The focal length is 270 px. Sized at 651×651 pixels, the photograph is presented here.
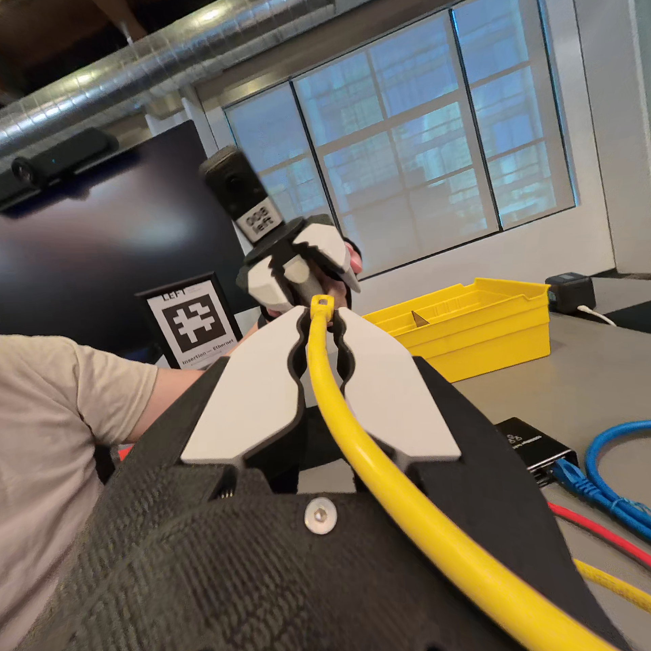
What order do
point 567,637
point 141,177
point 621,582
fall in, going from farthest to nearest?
point 141,177, point 621,582, point 567,637

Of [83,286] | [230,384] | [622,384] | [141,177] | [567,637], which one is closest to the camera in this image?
[567,637]

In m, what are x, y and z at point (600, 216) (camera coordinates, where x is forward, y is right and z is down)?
(2.638, 2.645, -1.041)

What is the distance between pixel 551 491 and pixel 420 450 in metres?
0.234

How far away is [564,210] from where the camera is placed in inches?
104.65

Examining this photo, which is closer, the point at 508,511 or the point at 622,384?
the point at 508,511

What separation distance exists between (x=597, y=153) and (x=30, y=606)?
13.262 feet

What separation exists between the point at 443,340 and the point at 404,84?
10.638 ft

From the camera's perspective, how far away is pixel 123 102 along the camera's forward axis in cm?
213.7

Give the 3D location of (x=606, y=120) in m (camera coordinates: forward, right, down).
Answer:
(2.370, 2.427, -1.765)

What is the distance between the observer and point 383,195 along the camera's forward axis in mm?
2808

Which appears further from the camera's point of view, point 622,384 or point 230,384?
point 622,384

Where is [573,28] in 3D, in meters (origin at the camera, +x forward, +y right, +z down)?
(2.363, 2.138, -2.552)

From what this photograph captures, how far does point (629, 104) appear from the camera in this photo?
7.140 feet

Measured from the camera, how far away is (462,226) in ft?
9.243

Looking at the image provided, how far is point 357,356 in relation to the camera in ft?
0.313

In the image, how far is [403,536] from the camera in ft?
0.157

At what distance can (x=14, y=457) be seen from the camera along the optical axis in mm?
283

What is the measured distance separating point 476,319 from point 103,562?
412mm

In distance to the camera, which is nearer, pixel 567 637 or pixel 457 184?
pixel 567 637

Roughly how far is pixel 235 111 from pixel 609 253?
155.37 inches

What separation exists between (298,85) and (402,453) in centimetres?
348.6

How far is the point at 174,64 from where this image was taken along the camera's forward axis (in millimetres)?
2000
